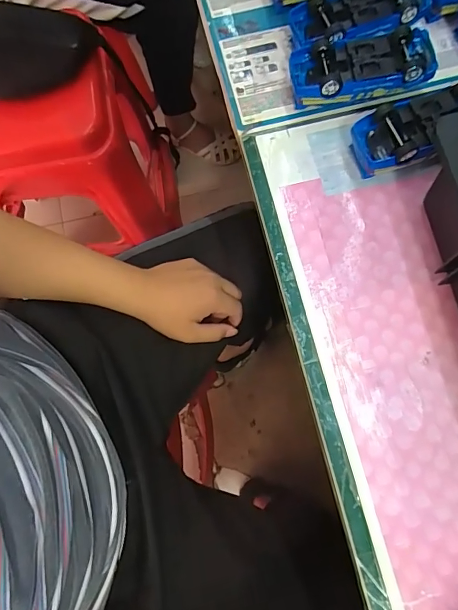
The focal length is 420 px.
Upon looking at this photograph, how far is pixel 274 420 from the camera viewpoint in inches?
40.47

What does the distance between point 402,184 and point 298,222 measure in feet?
0.352

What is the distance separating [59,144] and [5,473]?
546mm

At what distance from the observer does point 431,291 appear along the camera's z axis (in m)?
0.361

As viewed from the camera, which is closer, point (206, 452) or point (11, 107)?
point (11, 107)

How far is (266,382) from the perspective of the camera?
3.456 ft

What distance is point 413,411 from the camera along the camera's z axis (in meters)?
0.337

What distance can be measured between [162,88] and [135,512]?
3.915 ft

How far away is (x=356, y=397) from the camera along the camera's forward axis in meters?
0.342

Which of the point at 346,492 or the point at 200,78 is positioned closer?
the point at 346,492

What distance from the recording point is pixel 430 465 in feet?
1.064

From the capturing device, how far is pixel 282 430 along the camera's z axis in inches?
40.01

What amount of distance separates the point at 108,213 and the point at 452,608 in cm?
77.5

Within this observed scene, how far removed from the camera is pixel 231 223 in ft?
1.847

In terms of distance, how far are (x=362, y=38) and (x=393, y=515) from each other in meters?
0.425

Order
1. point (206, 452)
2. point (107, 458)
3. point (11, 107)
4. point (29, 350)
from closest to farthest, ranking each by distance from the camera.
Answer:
point (107, 458)
point (29, 350)
point (11, 107)
point (206, 452)

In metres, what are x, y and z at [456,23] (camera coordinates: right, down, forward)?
(0.244, -0.301, 0.435)

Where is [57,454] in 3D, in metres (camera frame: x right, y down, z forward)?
(-0.129, 0.112, 0.322)

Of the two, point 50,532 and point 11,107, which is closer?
point 50,532

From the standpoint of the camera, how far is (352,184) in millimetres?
395

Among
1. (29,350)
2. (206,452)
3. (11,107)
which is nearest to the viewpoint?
(29,350)

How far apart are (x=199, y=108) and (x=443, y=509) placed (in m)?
1.189

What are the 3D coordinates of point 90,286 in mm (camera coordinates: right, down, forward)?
(-145, -20, 442)
